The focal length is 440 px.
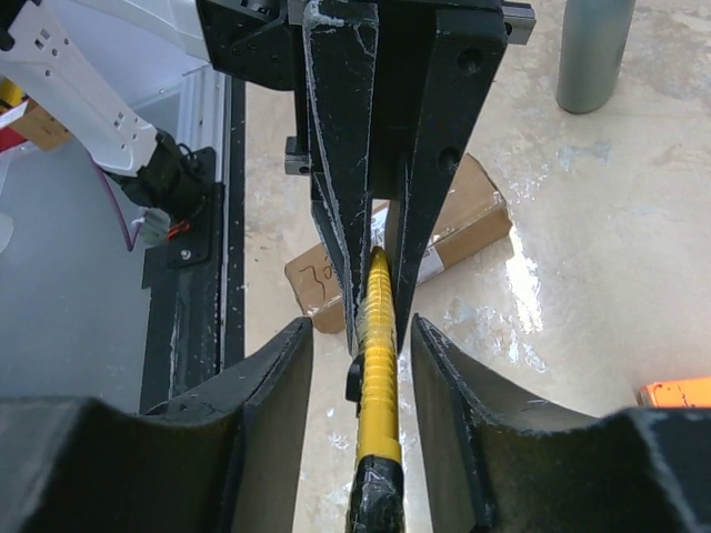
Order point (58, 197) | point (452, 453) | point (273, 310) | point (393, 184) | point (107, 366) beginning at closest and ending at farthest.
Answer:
point (452, 453), point (393, 184), point (273, 310), point (107, 366), point (58, 197)

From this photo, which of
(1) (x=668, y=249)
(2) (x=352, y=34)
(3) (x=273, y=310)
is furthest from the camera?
(3) (x=273, y=310)

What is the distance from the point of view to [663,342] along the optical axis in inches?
15.58

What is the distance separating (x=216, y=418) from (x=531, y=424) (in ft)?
0.141

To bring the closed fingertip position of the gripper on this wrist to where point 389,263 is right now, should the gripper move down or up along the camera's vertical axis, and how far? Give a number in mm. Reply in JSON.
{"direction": "up", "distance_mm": 22}

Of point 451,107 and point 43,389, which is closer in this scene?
point 451,107

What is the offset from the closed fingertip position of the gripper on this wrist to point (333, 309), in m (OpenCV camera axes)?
(-0.030, 0.019, 0.302)

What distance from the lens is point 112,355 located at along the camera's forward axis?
0.602m

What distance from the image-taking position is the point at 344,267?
0.558 ft

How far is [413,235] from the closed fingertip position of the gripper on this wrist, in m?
0.038

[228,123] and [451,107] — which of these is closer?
[451,107]

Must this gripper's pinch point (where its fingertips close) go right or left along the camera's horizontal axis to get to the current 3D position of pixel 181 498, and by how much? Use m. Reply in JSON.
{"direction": "left", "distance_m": 0.020}

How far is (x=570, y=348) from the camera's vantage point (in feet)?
1.380

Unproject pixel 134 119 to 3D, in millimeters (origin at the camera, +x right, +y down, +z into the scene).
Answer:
(-260, -175, 491)

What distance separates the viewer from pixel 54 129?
0.804 m

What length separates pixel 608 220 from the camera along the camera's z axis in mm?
452

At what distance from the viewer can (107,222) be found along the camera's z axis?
709mm

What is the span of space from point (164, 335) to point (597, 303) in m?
0.524

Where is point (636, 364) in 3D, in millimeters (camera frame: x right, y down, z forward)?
(249, 84, 397)

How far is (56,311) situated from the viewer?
0.673 meters

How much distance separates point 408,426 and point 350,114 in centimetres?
37.1

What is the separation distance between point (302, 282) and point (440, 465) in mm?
386

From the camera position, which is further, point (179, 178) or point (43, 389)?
point (43, 389)

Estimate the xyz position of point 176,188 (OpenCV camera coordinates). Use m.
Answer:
(-0.253, -0.114, 0.585)

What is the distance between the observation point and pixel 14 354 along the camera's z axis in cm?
67.0

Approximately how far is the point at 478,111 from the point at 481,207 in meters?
0.295

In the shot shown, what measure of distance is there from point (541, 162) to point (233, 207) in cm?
41.8
